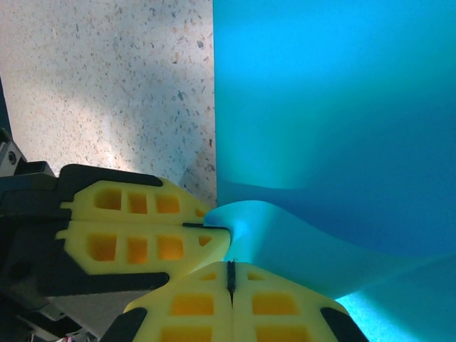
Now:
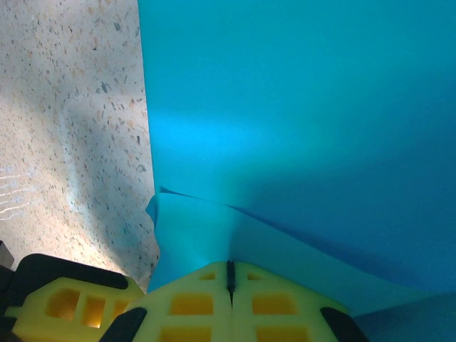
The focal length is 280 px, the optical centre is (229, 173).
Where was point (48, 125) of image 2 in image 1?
[117, 127]
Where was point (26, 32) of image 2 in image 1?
[106, 46]
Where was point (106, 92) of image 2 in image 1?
[182, 99]
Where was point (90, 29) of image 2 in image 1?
[172, 45]
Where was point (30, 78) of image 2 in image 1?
[105, 86]
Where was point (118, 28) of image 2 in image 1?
[201, 46]
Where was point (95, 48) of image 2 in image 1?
[175, 62]
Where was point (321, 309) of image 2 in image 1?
on the gripper
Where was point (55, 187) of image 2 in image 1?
hidden
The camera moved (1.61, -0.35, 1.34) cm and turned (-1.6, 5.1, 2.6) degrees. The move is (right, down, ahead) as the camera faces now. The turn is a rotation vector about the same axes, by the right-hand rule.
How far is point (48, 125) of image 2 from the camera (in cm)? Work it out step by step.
Match in image 1: (117, 127)
Lens distortion: small
With the camera's turn undone = (117, 127) rotated by (1.6, -5.1, -2.6) degrees = (84, 123)
Parallax in x = 84 − 48 = 36 px
Pixels from centre = 84 − 229 = -145 px
Depth = (focal length × move right − pixels from centre × move ahead) ÷ parallax = (280 × 1.61 − (-145) × 1.34) ÷ 36 = (450.8 − (-194.3)) ÷ 36 = 645.1 ÷ 36 = 17.9 cm
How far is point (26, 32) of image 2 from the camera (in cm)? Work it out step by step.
Match in image 1: (106, 46)
Lens distortion: small
With the camera's turn undone = (106, 46) rotated by (1.6, -5.1, -2.6) degrees = (67, 37)
Parallax in x = 67 − 26 = 41 px
Pixels from centre = 67 − 229 = -162 px
Depth = (focal length × move right − pixels from centre × move ahead) ÷ parallax = (280 × 1.61 − (-162) × 1.34) ÷ 41 = (450.8 − (-217.08)) ÷ 41 = 667.88 ÷ 41 = 16.3 cm
